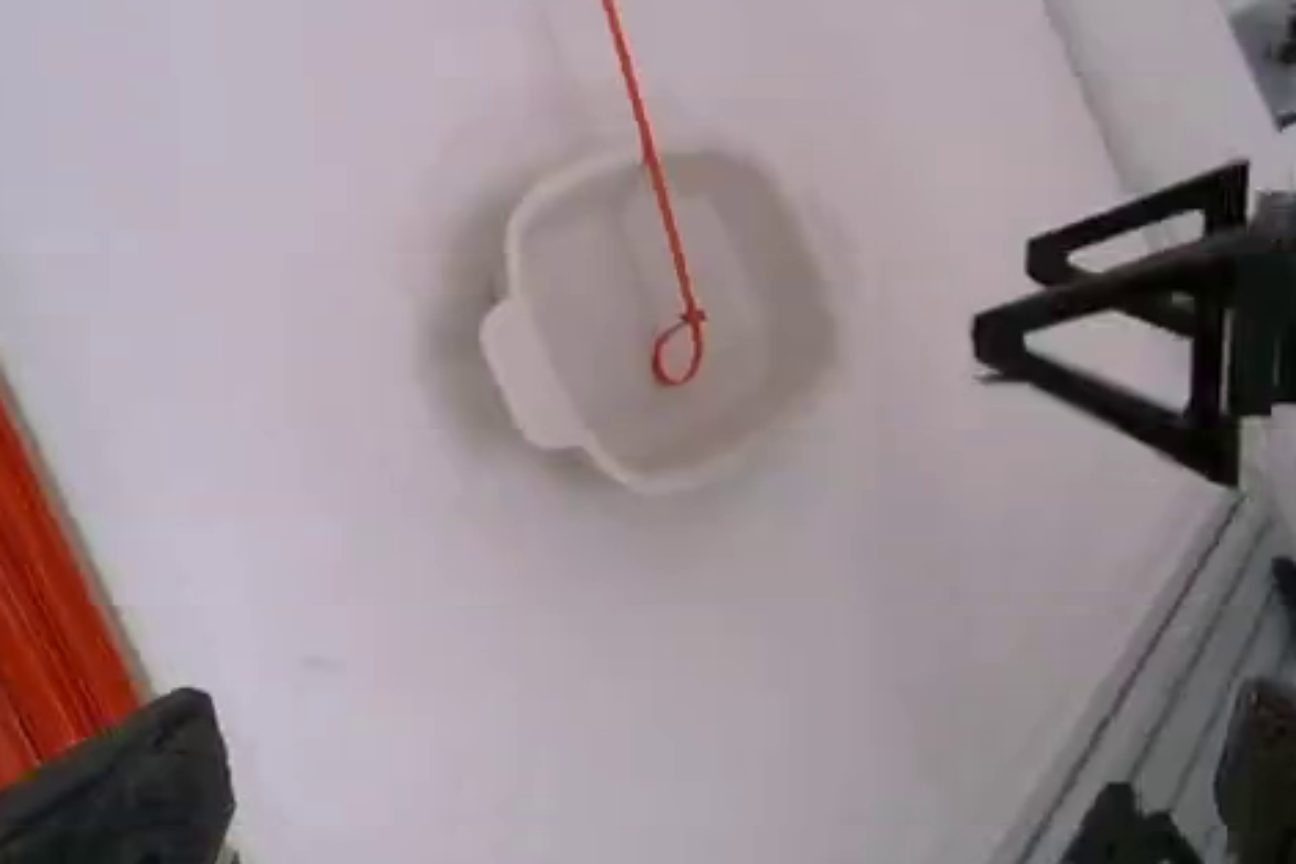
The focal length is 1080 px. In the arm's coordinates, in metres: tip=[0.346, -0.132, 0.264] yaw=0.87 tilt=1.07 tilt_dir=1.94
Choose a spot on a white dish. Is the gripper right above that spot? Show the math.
White dish: pixel (537, 383)
Going straight down, the gripper lands at: (30, 803)
Error right in the image ~ 0.128 m
Error up in the image ~ 0.150 m
Image right, in the arm's axes = (cos(yaw), sin(yaw)) = (cos(0.87), sin(0.87)) = (0.645, 0.764)
Image up, in the arm's axes = (-sin(yaw), cos(yaw)) = (-0.764, 0.645)
Move = error right * image right + error up * image up = 0.128 * (0.645, 0.764) + 0.150 * (-0.764, 0.645) = (-0.032, 0.195) m
Goal = tip + move = (0.346, -0.132) + (-0.032, 0.195) = (0.314, 0.063) m
Distance to move = sqrt((-0.032)**2 + 0.195**2) = 0.198 m
Lined up (within 0.02 m)? 0.198 >= 0.02, so no
